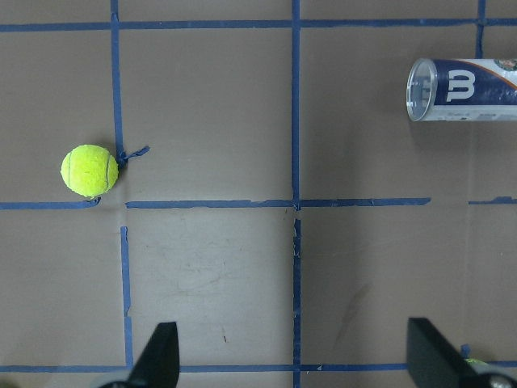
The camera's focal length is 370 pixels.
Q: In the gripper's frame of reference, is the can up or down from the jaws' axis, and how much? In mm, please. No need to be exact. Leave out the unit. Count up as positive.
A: 151
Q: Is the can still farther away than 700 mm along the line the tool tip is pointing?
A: no
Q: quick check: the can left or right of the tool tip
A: right
